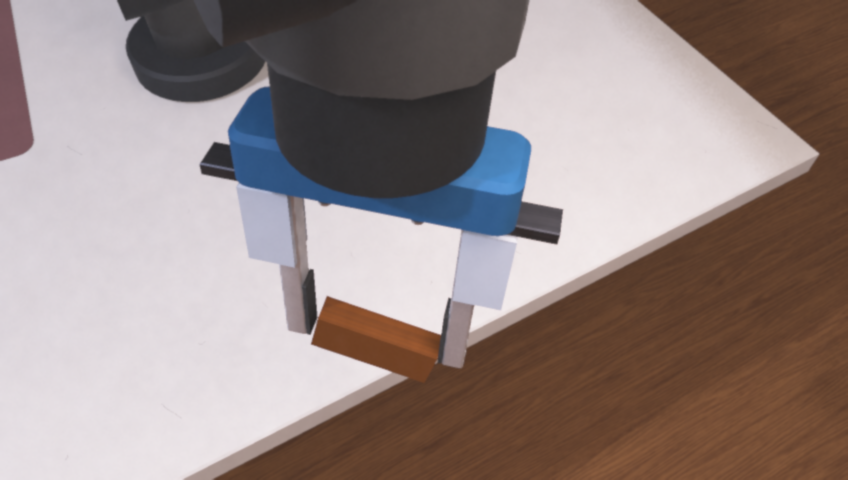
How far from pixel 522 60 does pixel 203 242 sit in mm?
385

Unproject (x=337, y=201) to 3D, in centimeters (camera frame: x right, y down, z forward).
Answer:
(-3.0, -1.3, 24.7)

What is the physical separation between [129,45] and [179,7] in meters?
0.096

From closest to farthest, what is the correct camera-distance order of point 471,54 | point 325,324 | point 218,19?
point 218,19
point 471,54
point 325,324

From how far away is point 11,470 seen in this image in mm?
516

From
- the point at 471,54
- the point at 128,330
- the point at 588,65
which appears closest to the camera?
the point at 471,54

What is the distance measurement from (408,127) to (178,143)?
56.1 centimetres

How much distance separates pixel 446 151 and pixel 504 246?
59 mm

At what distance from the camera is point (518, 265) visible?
24.29 inches

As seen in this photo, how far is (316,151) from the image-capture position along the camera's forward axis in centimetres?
20.9

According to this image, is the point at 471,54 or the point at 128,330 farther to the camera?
the point at 128,330

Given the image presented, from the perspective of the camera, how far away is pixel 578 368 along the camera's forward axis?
4.080 feet

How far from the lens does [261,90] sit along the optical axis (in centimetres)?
25.4

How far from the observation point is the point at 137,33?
0.745 m

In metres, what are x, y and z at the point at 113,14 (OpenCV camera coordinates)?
(-0.356, -0.259, 0.819)

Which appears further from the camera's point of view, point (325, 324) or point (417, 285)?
point (417, 285)

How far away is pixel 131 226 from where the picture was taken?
2.110 ft

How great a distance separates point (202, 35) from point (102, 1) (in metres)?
0.216

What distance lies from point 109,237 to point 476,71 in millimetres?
540

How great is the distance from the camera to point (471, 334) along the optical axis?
58.6 cm

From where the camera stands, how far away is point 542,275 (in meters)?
0.611

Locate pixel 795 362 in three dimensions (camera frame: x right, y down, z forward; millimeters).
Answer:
(650, 214, 1248)
